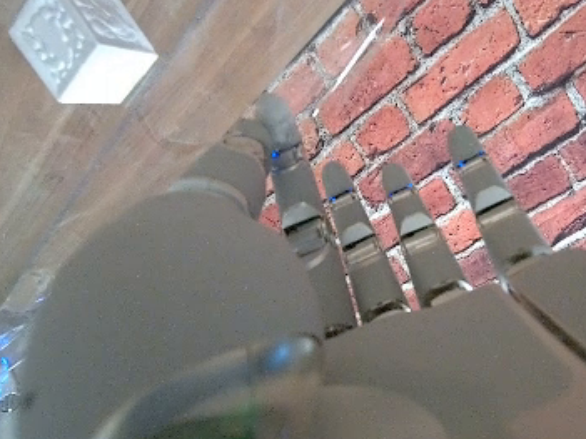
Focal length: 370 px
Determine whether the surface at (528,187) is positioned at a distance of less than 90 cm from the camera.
Yes
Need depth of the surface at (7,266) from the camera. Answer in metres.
0.614 m
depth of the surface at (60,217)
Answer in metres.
0.584 m
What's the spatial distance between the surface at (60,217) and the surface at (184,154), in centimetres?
20.1 cm
